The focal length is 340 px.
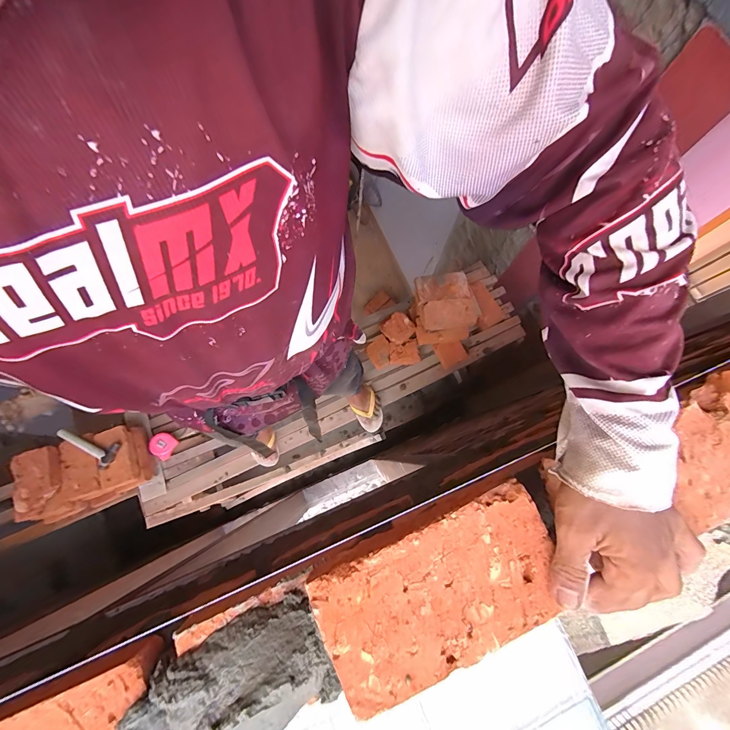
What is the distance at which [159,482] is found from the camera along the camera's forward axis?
1343mm

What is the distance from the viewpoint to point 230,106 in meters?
0.15

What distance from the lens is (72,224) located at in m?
0.15

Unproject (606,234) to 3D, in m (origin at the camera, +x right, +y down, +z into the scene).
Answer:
(0.161, -0.087, 0.228)

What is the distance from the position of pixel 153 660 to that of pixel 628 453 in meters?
0.45

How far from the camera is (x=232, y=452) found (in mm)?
1392

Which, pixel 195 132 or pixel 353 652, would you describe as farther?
pixel 353 652

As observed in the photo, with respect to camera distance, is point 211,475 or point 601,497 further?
point 211,475

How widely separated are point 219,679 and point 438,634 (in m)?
0.19

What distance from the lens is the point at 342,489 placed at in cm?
260.6

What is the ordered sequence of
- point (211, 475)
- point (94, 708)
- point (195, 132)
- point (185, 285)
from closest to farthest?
1. point (195, 132)
2. point (185, 285)
3. point (94, 708)
4. point (211, 475)

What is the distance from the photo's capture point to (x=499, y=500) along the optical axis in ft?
0.92

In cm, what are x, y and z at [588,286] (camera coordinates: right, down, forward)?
(15.7, -5.5, 24.0)

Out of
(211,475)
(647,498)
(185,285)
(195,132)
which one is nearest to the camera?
(195,132)

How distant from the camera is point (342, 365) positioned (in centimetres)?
58.4

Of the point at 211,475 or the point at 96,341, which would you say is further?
the point at 211,475

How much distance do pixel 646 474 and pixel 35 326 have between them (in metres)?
0.38

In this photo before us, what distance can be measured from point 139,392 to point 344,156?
27.2 cm

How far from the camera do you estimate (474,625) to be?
25.3cm

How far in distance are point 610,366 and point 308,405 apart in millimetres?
381

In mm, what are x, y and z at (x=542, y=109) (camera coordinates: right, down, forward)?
(102, -146, 196)

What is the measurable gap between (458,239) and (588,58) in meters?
2.22

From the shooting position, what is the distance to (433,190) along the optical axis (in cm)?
25.9
